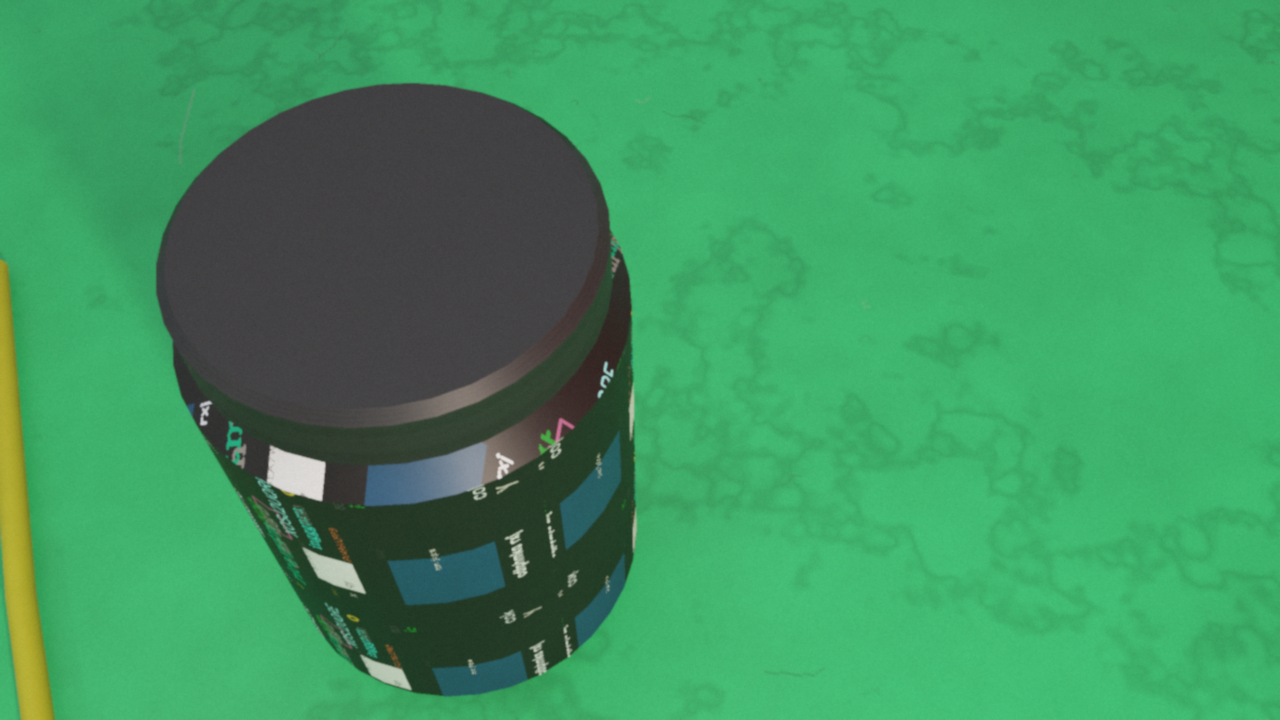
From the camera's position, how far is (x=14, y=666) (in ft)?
0.86

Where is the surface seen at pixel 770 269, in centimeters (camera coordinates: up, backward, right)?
(2.6, -33.3, 3.7)

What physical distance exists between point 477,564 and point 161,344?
15.7cm

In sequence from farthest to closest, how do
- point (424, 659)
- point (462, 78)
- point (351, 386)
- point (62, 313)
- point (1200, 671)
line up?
point (462, 78)
point (62, 313)
point (1200, 671)
point (424, 659)
point (351, 386)

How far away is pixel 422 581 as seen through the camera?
0.21 meters

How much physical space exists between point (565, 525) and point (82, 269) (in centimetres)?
19.6

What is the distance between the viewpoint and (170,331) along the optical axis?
182 mm

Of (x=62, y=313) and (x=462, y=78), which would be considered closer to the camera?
(x=62, y=313)

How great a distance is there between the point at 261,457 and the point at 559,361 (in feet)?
0.17

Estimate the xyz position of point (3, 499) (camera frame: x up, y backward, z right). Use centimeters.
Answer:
(-3.4, -28.5, -15.4)

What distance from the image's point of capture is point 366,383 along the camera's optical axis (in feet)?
0.57

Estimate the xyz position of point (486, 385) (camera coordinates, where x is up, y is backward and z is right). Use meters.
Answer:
(-0.004, -0.175, -0.023)

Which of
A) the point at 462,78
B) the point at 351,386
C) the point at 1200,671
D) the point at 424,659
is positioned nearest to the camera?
the point at 351,386

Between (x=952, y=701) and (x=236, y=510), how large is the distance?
176 mm

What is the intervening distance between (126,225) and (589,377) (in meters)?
0.21

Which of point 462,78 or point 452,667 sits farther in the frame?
point 462,78

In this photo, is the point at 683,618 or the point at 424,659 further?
the point at 683,618

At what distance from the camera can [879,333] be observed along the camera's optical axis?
1.050 ft

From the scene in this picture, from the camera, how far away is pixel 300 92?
377 millimetres

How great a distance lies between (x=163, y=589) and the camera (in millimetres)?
278

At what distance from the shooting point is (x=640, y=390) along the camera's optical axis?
0.31 m

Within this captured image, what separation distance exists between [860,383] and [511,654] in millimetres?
121

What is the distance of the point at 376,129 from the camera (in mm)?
206
